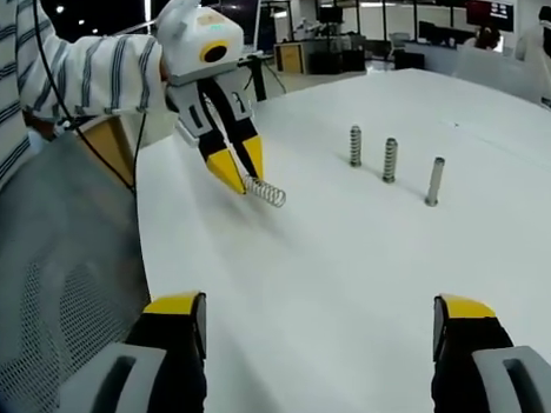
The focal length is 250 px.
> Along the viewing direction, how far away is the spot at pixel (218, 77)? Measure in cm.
23.4
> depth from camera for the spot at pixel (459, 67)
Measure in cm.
78.6
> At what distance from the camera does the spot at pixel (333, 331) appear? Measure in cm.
17.0
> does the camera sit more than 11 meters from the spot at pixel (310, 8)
no
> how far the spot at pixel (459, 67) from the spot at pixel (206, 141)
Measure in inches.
47.6
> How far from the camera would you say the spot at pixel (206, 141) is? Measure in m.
0.227
